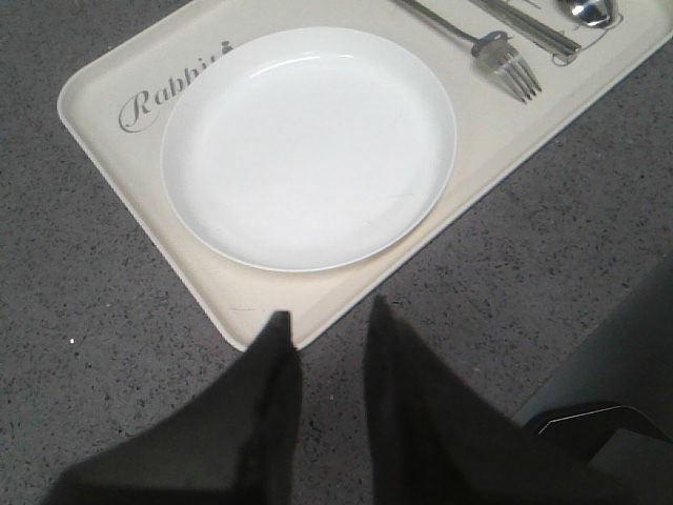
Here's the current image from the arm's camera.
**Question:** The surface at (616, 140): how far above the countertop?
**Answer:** 0 mm

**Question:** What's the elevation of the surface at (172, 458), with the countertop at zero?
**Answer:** 211 mm

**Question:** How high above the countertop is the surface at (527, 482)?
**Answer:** 208 mm

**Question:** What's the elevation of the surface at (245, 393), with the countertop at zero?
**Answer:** 194 mm

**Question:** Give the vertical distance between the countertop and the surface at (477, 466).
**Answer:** 206 mm

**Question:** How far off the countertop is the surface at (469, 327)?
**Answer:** 0 mm

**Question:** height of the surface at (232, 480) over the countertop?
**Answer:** 214 mm

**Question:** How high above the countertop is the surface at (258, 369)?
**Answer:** 187 mm

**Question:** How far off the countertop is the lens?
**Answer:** 277 mm

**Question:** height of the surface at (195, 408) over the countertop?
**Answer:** 199 mm

